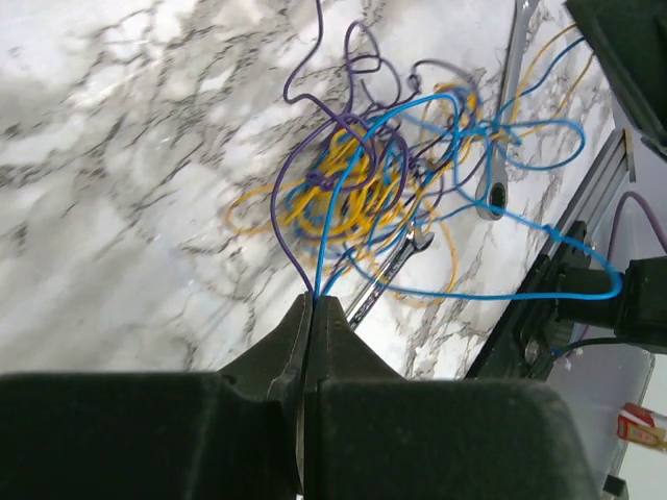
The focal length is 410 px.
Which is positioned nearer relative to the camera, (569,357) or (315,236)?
(315,236)

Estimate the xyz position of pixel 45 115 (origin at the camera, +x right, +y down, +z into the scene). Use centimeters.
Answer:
(-10.5, -5.1, 14.6)

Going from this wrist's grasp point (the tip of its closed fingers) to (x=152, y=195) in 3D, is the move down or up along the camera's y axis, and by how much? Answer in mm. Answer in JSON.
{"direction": "up", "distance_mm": 44}

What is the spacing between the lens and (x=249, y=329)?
0.210 meters

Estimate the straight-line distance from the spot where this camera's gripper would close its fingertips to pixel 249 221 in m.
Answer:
0.075

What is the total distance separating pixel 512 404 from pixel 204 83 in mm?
189

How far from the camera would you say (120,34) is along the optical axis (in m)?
0.159

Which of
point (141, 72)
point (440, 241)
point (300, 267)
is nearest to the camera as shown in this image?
point (141, 72)

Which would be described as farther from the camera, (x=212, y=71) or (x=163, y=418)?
(x=212, y=71)

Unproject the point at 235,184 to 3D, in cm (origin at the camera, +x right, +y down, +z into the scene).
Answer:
(-4.9, -3.4, 19.7)

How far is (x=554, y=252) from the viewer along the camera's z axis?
1.515 ft

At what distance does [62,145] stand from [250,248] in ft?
0.294

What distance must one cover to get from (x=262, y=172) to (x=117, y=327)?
97 mm

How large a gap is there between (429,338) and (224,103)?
0.224m

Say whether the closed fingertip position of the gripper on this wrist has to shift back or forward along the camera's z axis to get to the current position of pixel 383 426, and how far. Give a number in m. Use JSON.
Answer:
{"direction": "back", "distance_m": 0.117}

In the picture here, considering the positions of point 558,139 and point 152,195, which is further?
point 558,139

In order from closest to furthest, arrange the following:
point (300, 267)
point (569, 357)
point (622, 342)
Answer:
point (300, 267), point (622, 342), point (569, 357)

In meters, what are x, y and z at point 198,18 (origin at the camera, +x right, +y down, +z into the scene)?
(-0.061, -0.105, 0.178)

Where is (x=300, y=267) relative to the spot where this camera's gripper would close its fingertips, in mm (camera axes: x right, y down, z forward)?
(-13, -12, 73)

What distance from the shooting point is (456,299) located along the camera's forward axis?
33.8 centimetres

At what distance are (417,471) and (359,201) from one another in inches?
8.38

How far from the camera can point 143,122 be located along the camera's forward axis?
0.549 ft

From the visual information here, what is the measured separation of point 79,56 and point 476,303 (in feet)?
1.068

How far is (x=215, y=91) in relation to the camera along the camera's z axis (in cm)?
18.6

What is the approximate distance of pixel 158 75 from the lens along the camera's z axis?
17.0 centimetres

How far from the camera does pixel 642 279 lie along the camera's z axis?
1.275ft

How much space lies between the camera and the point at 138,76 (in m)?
0.164
